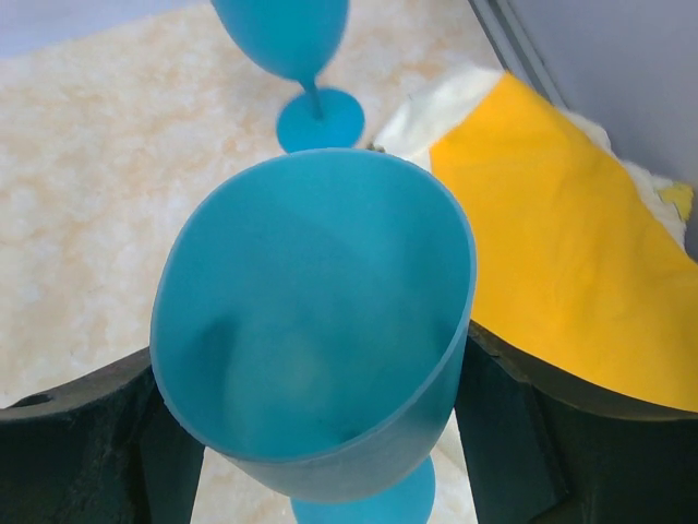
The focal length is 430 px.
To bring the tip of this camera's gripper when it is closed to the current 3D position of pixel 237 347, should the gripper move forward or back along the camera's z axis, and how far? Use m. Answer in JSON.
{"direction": "back", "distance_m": 0.022}

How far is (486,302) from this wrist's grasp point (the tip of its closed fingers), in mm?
142

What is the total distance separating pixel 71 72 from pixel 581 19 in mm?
458

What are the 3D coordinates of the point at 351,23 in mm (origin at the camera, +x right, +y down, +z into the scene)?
(3, -226, 396)

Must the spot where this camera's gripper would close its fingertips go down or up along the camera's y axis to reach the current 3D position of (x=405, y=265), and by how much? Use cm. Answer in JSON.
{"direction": "up", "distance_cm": 2.0}

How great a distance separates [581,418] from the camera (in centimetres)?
6.8

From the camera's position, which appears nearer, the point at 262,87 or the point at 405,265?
the point at 405,265

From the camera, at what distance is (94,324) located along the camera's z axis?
317 mm

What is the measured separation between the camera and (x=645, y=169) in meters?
0.306

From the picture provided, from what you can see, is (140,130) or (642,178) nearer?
(642,178)

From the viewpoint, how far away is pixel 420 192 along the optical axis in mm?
109

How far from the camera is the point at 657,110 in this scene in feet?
0.954

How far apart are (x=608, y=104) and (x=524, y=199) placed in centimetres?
14.6

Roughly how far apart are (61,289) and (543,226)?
1.159 feet

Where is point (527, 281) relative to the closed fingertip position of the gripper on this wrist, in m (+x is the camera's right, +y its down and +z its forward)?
(0.112, -0.011, 0.111)

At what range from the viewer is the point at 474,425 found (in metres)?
0.121

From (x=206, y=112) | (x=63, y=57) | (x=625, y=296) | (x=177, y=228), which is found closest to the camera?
(x=625, y=296)

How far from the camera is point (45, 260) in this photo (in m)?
0.340

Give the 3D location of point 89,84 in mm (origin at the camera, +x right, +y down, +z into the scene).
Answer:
(-245, -171, 400)

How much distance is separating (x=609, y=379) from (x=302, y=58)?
259mm

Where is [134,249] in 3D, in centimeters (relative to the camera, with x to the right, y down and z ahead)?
(-16.9, -1.3, 33.5)

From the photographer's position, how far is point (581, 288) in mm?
256

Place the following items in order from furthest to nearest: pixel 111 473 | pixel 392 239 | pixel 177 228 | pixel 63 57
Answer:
pixel 63 57, pixel 177 228, pixel 392 239, pixel 111 473

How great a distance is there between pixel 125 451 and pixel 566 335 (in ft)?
0.806

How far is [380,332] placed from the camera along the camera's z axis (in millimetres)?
146

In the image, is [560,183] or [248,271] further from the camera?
[560,183]

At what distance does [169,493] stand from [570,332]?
9.22 inches
